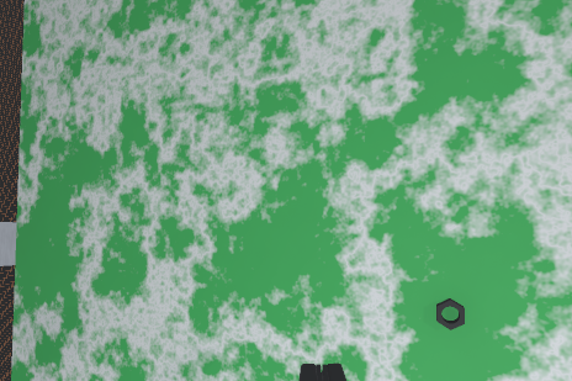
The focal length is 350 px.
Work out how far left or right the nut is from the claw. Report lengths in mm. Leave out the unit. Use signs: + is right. 101
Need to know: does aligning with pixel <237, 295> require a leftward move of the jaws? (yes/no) Yes.
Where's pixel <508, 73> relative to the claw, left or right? right
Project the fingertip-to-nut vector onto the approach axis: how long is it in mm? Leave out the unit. 94
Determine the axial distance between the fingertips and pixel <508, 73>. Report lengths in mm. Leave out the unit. 138
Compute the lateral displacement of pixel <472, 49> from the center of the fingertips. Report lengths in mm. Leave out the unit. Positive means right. 126
